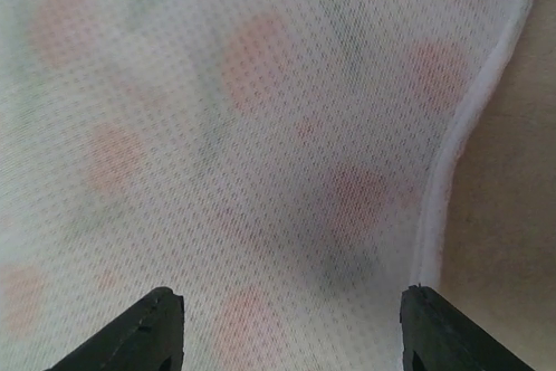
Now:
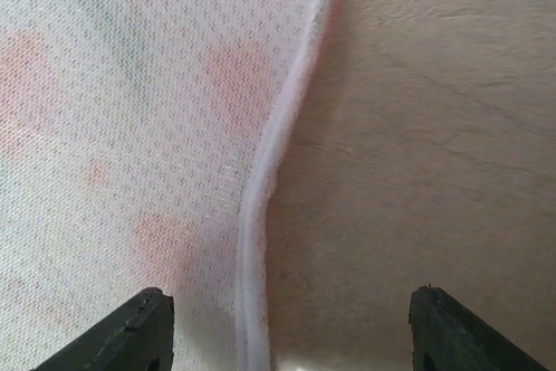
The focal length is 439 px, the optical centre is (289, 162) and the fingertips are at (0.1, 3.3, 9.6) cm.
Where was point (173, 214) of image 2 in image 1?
[367, 167]
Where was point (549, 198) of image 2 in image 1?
out of view
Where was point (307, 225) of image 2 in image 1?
[492, 180]
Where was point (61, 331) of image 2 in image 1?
[257, 256]
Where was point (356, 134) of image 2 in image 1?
[540, 110]
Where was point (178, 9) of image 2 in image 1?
[393, 9]
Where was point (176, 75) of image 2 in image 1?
[385, 59]
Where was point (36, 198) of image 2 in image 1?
[252, 143]
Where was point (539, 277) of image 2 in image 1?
out of view
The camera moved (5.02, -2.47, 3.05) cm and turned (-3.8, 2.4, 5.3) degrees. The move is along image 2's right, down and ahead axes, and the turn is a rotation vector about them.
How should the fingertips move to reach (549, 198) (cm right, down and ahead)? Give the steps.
In image 1: out of view, so can't triangulate
Depth by eye ≈ 9.7 cm
Right of the camera = (x − centre x) × depth / focal length = (549 − 289) × 9.7 / 439 = 5.7 cm
Down from the camera = (y − centre y) × depth / focal length = (198 − 162) × 9.7 / 439 = 0.8 cm
From the fingertips = (right, down, depth) − fingertips = (5.7, 0.8, 9.7) − (0.1, 3.3, 9.6) = (5.6, -2.5, 0.1) cm
Between the fingers? no
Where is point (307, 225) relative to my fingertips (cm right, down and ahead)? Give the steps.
In image 1: (492, 180)
Lens distortion: small
Corrected for the turn = (492, 180) rotated by (3.8, -2.4, -5.3) degrees = (470, 133)
Disparity in x = 470 − 307 = 163 px
Pixels from centre = 470 − 289 = 181 px
Depth = (focal length × move right − pixels from centre × move ahead) / disparity = (439 × 5.02 − 181 × 3.05) / 163 = (2203.78 − 552.05) / 163 = 1651.73 / 163 = 10.1 cm
Right of the camera = (x − centre x) × depth / focal length = (307 − 289) × 10.1 / 439 = 0.4 cm
Down from the camera = (y − centre y) × depth / focal length = (225 − 162) × 10.1 / 439 = 1.4 cm
From the fingertips = (right, down, depth) − fingertips = (0.4, 1.4, 10.1) − (0.1, 3.3, 9.6) = (0.3, -1.9, 0.5) cm
Between the fingers? maybe
